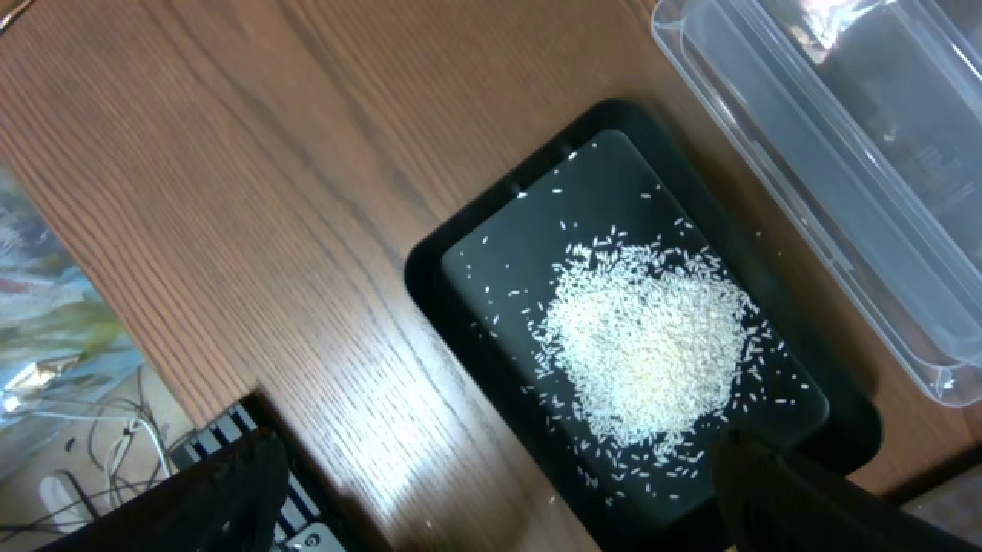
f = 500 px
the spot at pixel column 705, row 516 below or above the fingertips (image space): below
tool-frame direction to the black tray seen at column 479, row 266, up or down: down
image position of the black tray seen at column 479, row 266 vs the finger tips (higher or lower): higher
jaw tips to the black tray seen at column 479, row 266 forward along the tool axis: 10 inches
